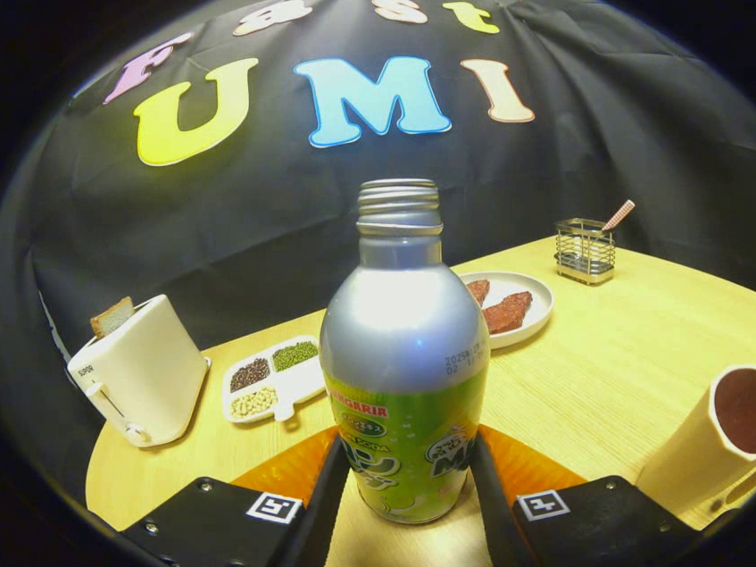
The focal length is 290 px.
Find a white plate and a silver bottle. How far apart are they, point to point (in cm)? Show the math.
White plate: pixel (540, 298), depth ~ 37.4 cm
Silver bottle: pixel (402, 338), depth ~ 8.2 cm
Offset in the image plane ~ 18.2 cm
Depth offset = 37.4 - 8.2 = 29.2 cm
Straight-line distance = sqrt(offset in the image plane**2 + depth offset**2) = sqrt(18.2**2 + 29.2**2) = 34.4 cm
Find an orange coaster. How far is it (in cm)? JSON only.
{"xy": [286, 472], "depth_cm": 9.1}
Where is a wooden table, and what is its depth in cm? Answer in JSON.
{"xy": [634, 364], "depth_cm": 24.0}
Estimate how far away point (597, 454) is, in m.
0.17
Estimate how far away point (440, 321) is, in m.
0.09
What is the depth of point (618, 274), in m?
0.43
